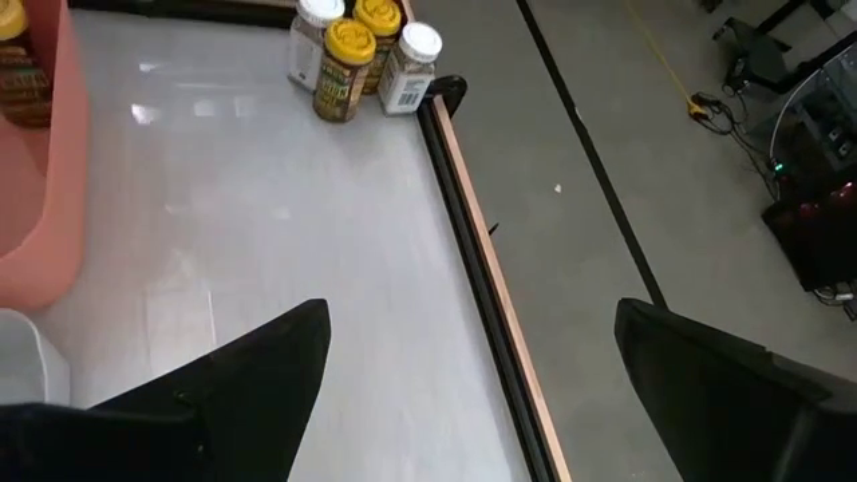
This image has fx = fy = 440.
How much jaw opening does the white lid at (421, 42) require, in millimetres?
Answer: 44 mm.
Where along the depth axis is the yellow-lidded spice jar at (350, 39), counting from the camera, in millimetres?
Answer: 424 mm.
